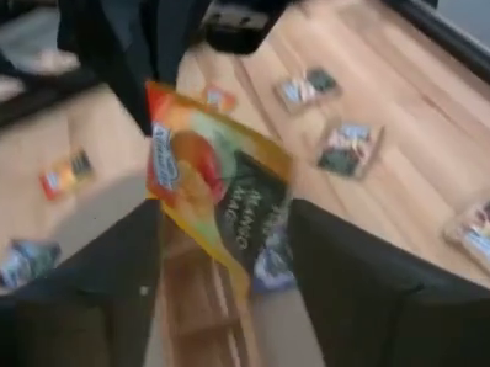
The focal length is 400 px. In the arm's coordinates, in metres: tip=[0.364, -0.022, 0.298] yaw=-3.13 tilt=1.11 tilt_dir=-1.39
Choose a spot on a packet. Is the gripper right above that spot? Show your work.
Packet: pixel (213, 195)
Spot straight below the gripper: (248, 254)
Gap right in the picture: about -0.008 m
Gap up in the picture: about 0.019 m
Picture right, in the arm's axes = (cos(yaw), sin(yaw)) = (cos(-3.13), sin(-3.13)) = (-1.000, -0.012)
Picture up, in the arm's axes = (-sin(yaw), cos(yaw)) = (0.012, -1.000)
Move = gap right * picture right + gap up * picture up = -0.008 * (-1.000, -0.012) + 0.019 * (0.012, -1.000) = (0.008, -0.019) m
New position = tip + move = (0.364, -0.022) + (0.008, -0.019) = (0.372, -0.041) m
Length of the move = sqrt(0.008^2 + (-0.019)^2) = 0.021 m
Lined up (within 0.02 m)? 0.021 >= 0.02, so no
